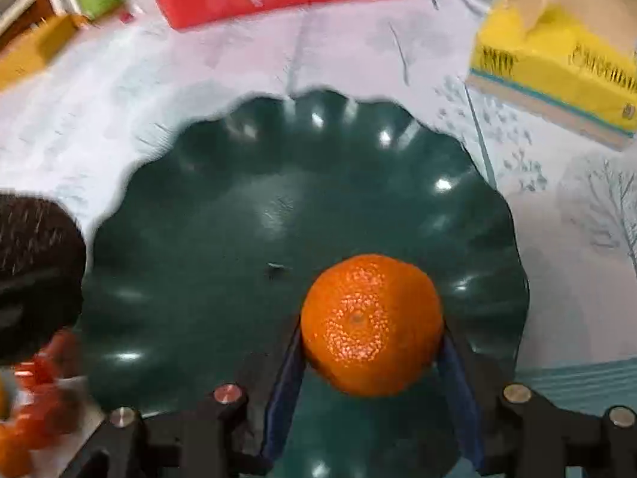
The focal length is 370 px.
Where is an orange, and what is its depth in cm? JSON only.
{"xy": [370, 320], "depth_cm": 10.4}
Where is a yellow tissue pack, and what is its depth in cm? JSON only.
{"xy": [554, 50], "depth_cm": 20.6}
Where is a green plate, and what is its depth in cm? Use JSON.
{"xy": [221, 233], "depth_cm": 19.8}
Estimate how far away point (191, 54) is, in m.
0.303
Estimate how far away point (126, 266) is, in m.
0.180
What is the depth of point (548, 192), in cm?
21.4
